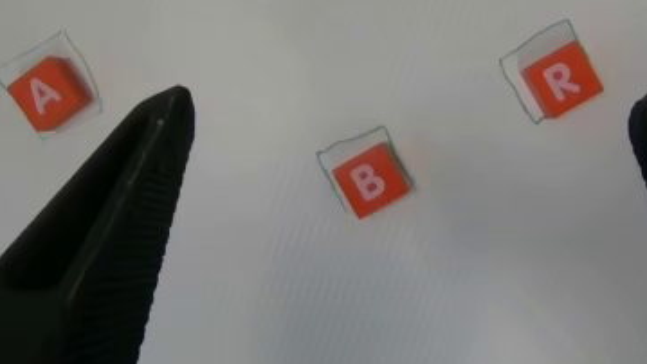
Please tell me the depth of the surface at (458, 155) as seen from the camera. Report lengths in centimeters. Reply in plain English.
30.6 centimetres.
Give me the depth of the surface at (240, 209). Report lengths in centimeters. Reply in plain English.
Somewhere near 32.4 centimetres.
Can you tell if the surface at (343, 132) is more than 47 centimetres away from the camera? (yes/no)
no
